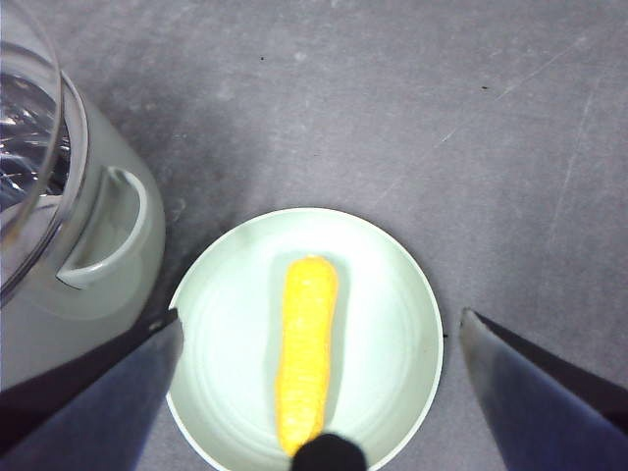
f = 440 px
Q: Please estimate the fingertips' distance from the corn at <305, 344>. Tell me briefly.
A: Around 17.2 centimetres to the corn at <305, 344>.
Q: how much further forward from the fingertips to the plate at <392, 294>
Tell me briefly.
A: The plate at <392, 294> is 18.5 centimetres ahead.
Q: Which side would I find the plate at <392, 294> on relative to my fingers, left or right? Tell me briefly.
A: Pretty sure it's right.
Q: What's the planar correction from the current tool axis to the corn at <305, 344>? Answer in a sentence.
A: Move the gripper 1.0 centimetres to the left and 10.5 centimetres down.
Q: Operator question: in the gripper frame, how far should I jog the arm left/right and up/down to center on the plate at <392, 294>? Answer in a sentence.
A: It's 5.5 centimetres to the right and 9.4 centimetres down in the gripper's frame.
